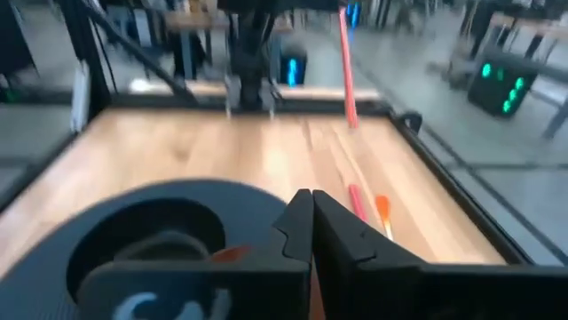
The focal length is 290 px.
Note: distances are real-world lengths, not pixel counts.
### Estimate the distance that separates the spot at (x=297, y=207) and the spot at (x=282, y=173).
0.464 m

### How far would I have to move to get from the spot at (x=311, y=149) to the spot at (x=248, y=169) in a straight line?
0.150 m

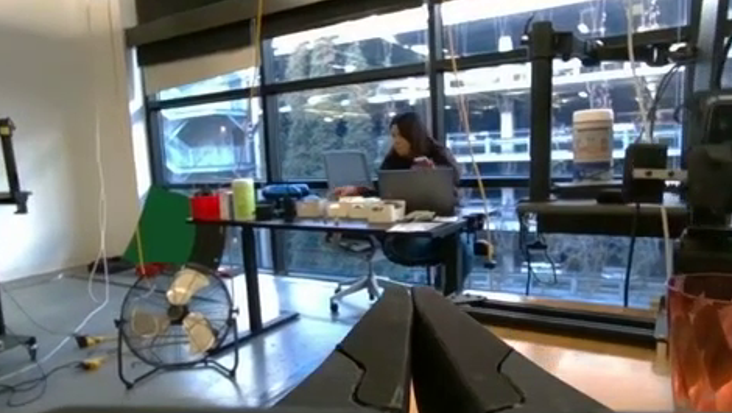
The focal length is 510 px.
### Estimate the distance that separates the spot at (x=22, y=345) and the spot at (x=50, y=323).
0.414 m

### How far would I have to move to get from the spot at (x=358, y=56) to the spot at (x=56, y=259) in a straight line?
2.938 m

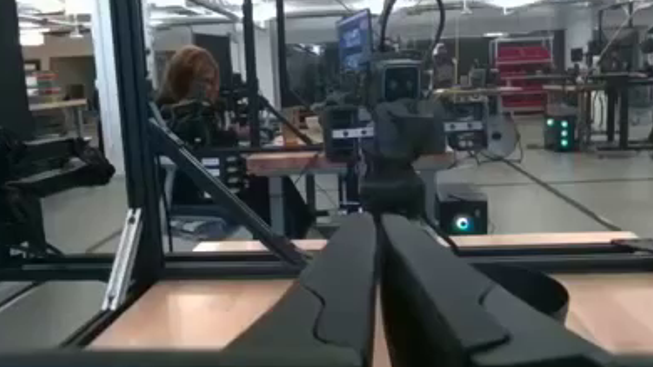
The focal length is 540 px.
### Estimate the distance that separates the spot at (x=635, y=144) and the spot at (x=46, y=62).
5.265 m

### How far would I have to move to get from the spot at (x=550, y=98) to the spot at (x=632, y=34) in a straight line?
0.892 m

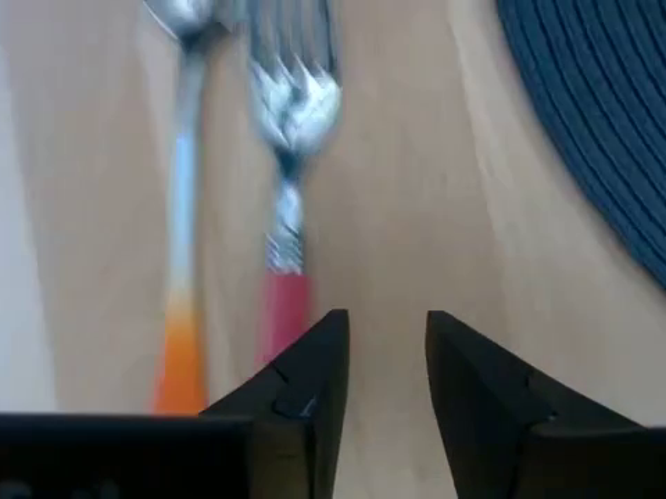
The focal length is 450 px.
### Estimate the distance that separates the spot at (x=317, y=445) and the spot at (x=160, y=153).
0.109 m

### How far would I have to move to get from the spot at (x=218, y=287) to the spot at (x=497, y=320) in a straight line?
0.082 m

